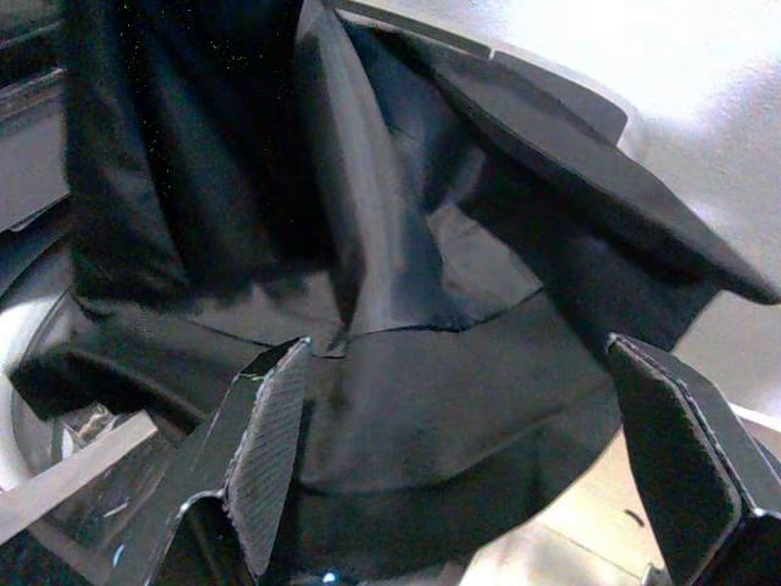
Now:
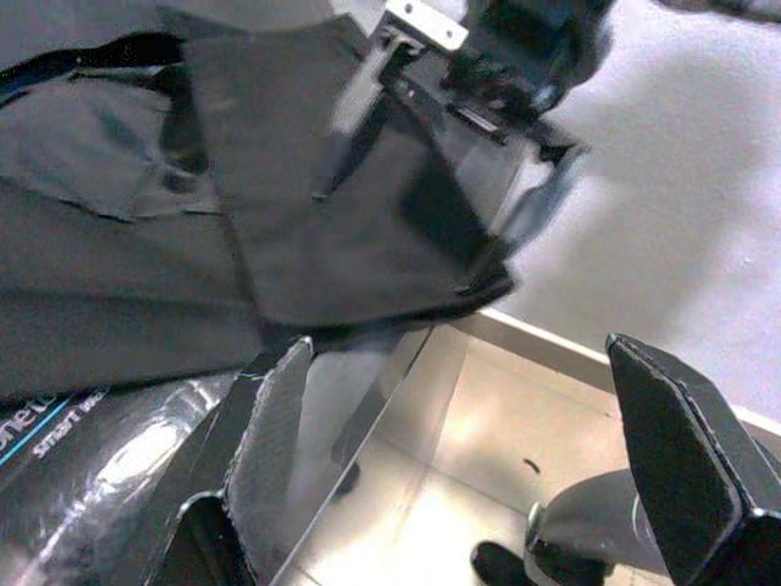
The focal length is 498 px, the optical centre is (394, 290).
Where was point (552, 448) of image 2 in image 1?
hidden
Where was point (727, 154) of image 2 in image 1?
out of view
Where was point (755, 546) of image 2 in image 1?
on the gripper
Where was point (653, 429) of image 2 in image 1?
on the gripper
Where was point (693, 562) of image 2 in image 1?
on the gripper
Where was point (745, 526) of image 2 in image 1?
on the gripper
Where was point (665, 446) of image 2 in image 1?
on the gripper
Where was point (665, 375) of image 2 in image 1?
on the gripper
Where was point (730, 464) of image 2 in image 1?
on the gripper
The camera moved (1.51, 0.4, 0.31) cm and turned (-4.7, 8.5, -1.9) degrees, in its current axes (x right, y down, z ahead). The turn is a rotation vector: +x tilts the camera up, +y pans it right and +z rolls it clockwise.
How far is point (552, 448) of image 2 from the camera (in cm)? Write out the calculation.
Match in image 1: hidden, so can't triangulate
Depth by eye ≈ 88.6 cm
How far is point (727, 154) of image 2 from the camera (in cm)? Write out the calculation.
Match in image 1: out of view, so can't triangulate
Depth by eye ≈ 58.0 cm
